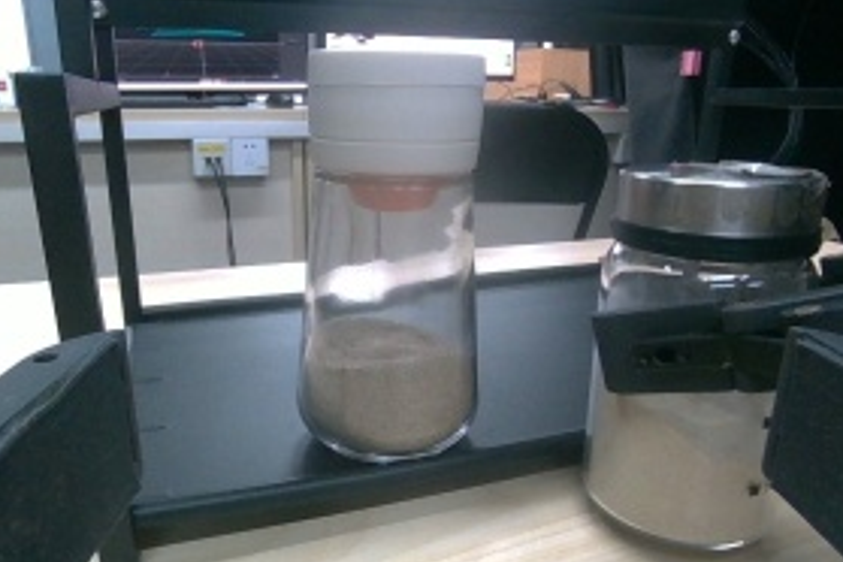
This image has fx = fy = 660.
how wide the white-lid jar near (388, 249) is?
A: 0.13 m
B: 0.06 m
B
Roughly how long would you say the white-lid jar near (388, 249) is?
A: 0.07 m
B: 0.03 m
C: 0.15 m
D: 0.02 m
C
